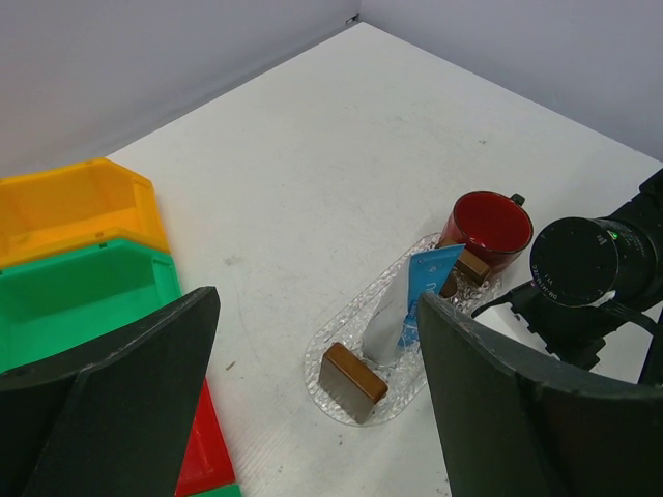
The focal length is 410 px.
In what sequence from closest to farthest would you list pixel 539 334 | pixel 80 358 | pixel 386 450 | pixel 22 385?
1. pixel 22 385
2. pixel 80 358
3. pixel 539 334
4. pixel 386 450

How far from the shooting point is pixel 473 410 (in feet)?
0.295

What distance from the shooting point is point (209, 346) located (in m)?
0.143

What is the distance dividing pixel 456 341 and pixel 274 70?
73.3 centimetres

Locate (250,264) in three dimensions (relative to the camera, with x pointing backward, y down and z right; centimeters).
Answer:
(-48.8, 1.4, -9.5)

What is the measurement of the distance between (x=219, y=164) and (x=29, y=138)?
0.777 feet

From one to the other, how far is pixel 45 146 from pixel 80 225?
140mm

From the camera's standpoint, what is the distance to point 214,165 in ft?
1.902

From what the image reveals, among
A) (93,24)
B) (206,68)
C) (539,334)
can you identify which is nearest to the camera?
(539,334)

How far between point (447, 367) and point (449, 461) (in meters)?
0.025

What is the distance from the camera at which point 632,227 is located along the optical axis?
25.4 centimetres

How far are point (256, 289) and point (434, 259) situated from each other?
226mm

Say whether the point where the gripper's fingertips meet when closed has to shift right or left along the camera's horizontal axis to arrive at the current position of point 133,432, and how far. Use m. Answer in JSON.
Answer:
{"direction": "left", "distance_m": 0.038}

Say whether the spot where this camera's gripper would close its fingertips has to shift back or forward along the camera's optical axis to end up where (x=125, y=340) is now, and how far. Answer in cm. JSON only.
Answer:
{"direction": "back", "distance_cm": 5.5}

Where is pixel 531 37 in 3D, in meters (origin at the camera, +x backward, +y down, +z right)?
(-0.720, -0.385, 0.362)

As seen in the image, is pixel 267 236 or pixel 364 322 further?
pixel 267 236

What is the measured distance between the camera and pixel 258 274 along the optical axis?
18.94 inches

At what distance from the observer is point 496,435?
0.253ft

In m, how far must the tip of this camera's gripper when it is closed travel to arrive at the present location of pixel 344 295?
0.327

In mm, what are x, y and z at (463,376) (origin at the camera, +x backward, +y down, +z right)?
(-97, 29, 32)

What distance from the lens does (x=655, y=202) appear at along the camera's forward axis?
27.0 centimetres

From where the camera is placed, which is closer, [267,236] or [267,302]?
[267,302]

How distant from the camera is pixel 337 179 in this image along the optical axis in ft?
1.916

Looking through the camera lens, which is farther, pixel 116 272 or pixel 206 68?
pixel 206 68

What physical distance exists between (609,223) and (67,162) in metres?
0.645

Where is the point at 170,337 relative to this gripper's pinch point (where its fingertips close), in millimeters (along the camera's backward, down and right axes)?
(42, 5, -37)

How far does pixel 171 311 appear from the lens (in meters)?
0.117
